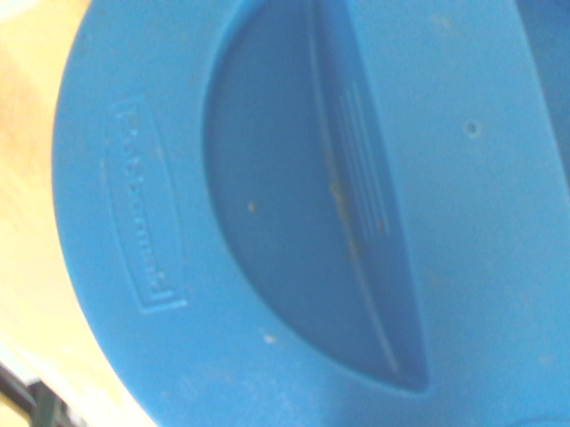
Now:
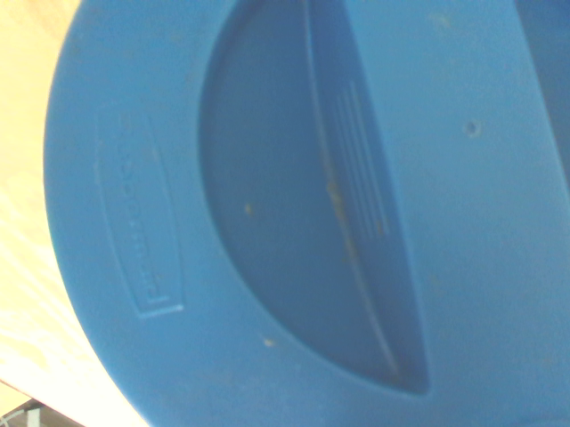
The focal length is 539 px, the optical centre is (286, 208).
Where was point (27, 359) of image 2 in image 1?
[98, 399]
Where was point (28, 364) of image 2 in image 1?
[99, 404]
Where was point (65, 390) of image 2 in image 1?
out of view
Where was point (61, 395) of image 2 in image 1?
out of view
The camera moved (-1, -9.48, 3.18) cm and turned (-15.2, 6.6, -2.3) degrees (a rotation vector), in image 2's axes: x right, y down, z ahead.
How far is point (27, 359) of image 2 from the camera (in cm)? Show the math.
In image 1: (98, 399)
Lens distortion: small
Without the rotation = (98, 399) rotated by (15.2, -6.6, 2.3) degrees = (33, 245)
Disparity in y = 245 - 359 = -114 px
Pixels from centre = 245 - 208 = 37 px
Depth = (focal length * move down - pixels from centre * move ahead) / disparity = (539 * (-9.48) - 37 * 3.18) / (-114) = (-5109.72 - 117.66) / (-114) = -5227.38 / (-114) = 45.9 cm
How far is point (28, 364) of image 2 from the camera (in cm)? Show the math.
In image 1: (99, 404)
Lens distortion: small
Without the rotation = (99, 404) rotated by (15.2, -6.6, 2.3) degrees = (34, 250)
Disparity in y = 250 - 364 = -114 px
Pixels from centre = 250 - 208 = 42 px
Depth = (focal length * move down - pixels from centre * move ahead) / disparity = (539 * (-9.48) - 42 * 3.18) / (-114) = (-5109.72 - 133.56) / (-114) = -5243.28 / (-114) = 46.0 cm
